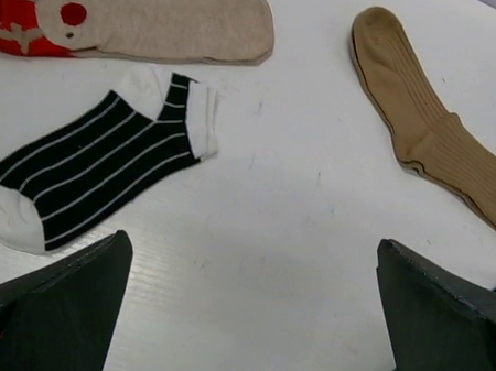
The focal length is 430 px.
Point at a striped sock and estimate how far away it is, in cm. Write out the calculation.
Pixel: (95, 165)
Opposite edges: (75, 120), (126, 204)
Apparent span = √((126 - 75)² + (204 - 120)²) = 98 px
Physical span ≈ 8.0 cm
Depth = focal length · physical span / apparent span = 430 · 8.0 / 98 = 35.1 cm
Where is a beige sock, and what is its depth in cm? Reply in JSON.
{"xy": [140, 22], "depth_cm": 38.4}
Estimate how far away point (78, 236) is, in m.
0.324
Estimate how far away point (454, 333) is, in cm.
8.7
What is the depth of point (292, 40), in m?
0.440
